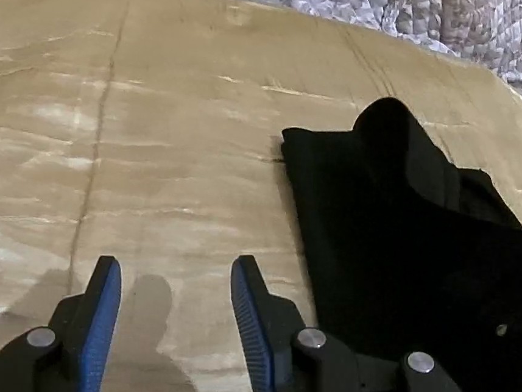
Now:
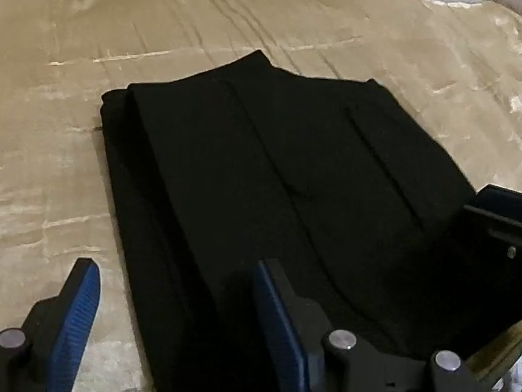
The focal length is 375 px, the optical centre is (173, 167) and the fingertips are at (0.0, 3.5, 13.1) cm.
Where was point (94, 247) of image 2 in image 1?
[277, 277]
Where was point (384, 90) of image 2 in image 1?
[490, 182]
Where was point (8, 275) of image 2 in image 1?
[208, 294]
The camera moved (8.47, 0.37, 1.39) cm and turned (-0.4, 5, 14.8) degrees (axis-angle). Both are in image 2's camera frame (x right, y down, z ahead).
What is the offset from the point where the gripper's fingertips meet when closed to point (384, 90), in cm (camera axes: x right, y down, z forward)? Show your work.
Match in image 1: (490, 182)
Lens distortion: too large to triangulate
Estimated depth: about 24.6 cm
Right of the camera: about 15.9 cm
Down from the camera: about -5.8 cm
Offset = (right, down, depth) - fingertips = (15.9, -5.8, 24.6) - (0.0, 3.5, 13.1) = (15.9, -9.3, 11.5) cm
Between the fingers? no
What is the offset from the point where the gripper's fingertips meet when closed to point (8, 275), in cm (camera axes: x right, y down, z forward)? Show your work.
Match in image 1: (208, 294)
Lens distortion: too large to triangulate
Estimated depth: about 14.4 cm
Right of the camera: about -7.0 cm
Down from the camera: about 4.6 cm
Offset = (right, down, depth) - fingertips = (-7.0, 4.6, 14.4) - (0.0, 3.5, 13.1) = (-7.0, 1.1, 1.3) cm
Between the fingers? no
